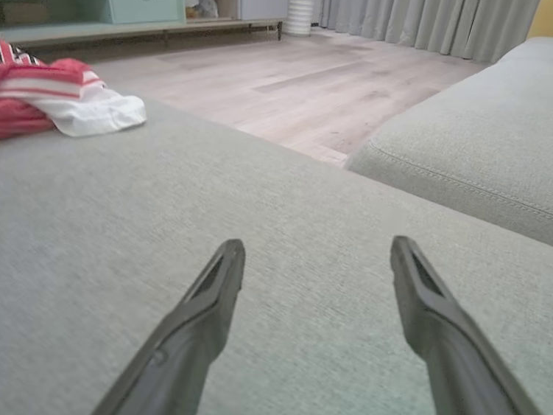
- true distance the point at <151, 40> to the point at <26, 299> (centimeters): 270.8
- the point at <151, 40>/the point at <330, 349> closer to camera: point at <330, 349>
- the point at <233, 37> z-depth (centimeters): 290.4
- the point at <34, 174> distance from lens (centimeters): 28.2
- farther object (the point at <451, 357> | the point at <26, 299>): point at <26, 299>
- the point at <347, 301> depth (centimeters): 18.3
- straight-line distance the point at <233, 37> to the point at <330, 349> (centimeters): 309.6
